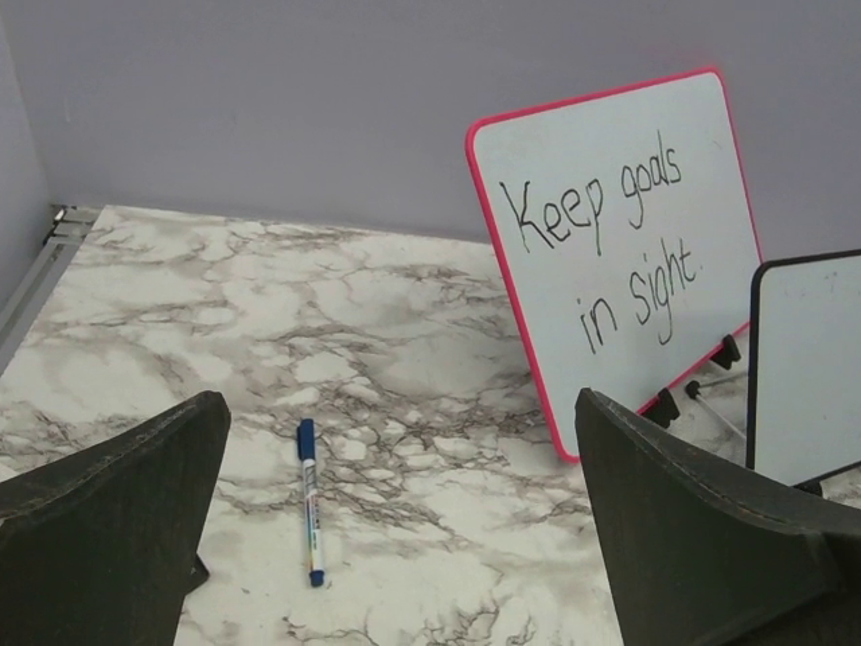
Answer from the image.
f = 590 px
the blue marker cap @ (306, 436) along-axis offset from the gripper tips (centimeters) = 16.1
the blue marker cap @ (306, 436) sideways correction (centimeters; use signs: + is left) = +9.2
